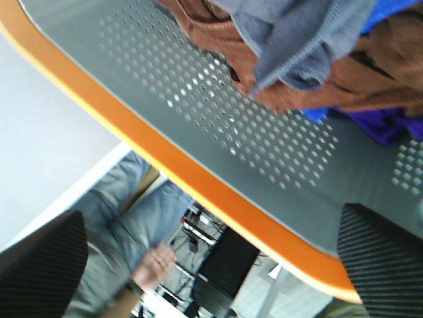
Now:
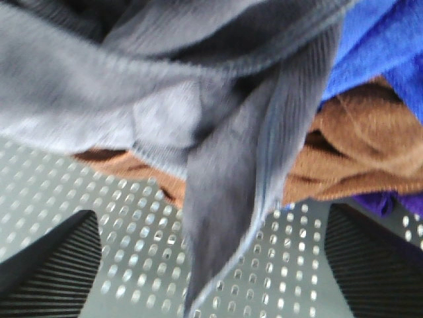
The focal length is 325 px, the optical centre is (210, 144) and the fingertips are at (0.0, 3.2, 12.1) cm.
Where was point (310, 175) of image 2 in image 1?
[346, 85]
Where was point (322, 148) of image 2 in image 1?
[363, 63]
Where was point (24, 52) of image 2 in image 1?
out of view
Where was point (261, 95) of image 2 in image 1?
out of view
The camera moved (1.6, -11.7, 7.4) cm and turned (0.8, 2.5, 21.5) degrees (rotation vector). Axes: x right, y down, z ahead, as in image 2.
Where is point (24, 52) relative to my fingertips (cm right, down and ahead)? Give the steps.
In image 1: out of view, so can't triangulate
Depth ≈ 14.2 cm
Right of the camera = (x - centre x) × depth / focal length = (24 - 210) × 14.2 / 325 = -8.1 cm
Down from the camera = (y - centre y) × depth / focal length = (52 - 144) × 14.2 / 325 = -4.0 cm
From the fingertips = (right, down, depth) - fingertips = (-8.1, -4.0, 14.2) - (0.0, 3.2, 12.1) = (-8.1, -7.2, 2.1) cm
Between the fingers? no
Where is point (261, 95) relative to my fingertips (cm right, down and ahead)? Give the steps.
In image 1: out of view, so can't triangulate
Depth ≈ 14.5 cm
Right of the camera = (x - centre x) × depth / focal length = (261 - 210) × 14.5 / 325 = 2.3 cm
Down from the camera = (y - centre y) × depth / focal length = (95 - 144) × 14.5 / 325 = -2.2 cm
From the fingertips = (right, down, depth) - fingertips = (2.3, -2.2, 14.5) - (0.0, 3.2, 12.1) = (2.3, -5.4, 2.4) cm
Between the fingers? no
